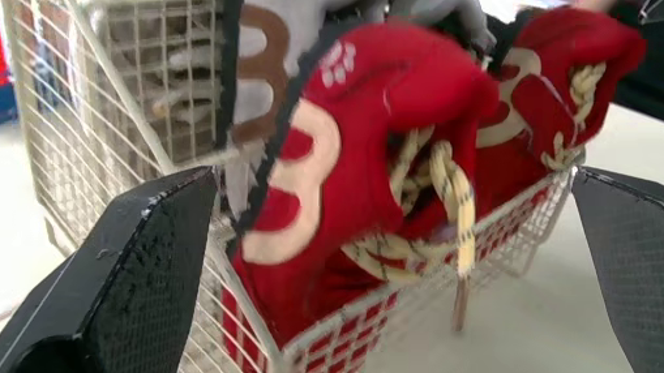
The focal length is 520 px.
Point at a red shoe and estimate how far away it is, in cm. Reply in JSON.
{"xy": [388, 78], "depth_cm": 15.0}
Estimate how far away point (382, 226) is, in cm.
15.5
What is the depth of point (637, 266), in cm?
8.0
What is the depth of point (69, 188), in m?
0.281
